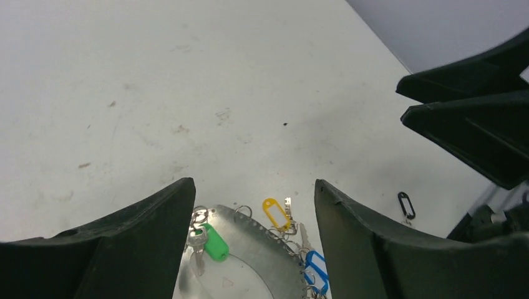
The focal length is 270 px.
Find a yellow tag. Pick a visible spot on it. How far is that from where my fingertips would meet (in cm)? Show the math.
Where the fingertips would meet: pixel (253, 183), depth ≈ 14.9 cm
Yellow tag: pixel (276, 214), depth ≈ 36.8 cm
Ahead = object depth − fingertip depth = 36.8 − 14.9 = 21.9 cm
Right of the fingertips ≈ 2.4 cm
Down from the fingertips ≈ 6.7 cm
Straight-line distance = √(ahead² + right² + down²) = √(21.9² + 2.4² + 6.7²) = 23.0 cm
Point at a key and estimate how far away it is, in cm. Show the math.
Location: (197, 236)
Opposite edges: (198, 228), (198, 274)
Size in the image = 274 − 228 = 46 px
Actual size ≈ 5.0 cm
Depth = focal length × actual size ÷ size in the image = 270 × 5.0 ÷ 46 = 29.3 cm
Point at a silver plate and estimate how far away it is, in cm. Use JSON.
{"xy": [259, 250], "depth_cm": 33.7}
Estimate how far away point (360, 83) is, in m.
0.577
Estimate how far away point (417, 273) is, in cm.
5.1
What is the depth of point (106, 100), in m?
0.361
